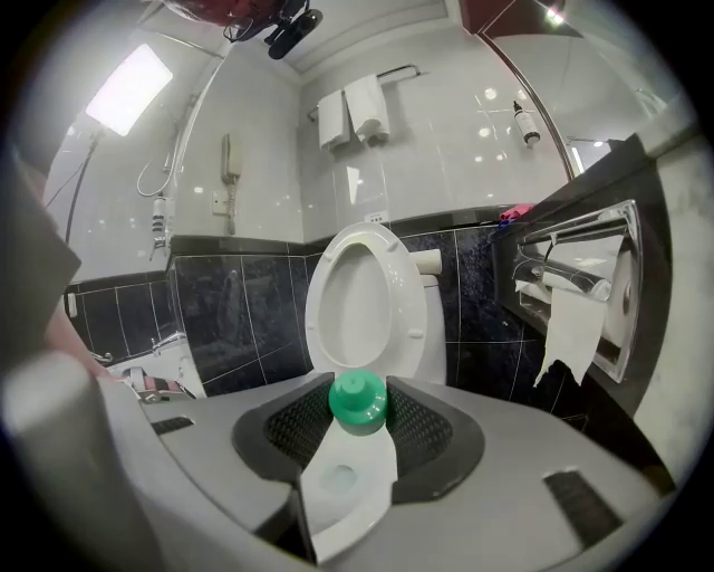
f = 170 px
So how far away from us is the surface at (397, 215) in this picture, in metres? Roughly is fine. About 0.60 metres.
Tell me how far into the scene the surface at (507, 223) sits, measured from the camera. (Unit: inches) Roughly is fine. About 14 inches.
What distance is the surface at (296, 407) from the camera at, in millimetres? About 69 millimetres.
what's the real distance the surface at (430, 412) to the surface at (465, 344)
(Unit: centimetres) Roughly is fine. About 61 centimetres.
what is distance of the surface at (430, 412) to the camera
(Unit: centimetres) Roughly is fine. About 6 centimetres.
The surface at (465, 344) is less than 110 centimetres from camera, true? Yes.
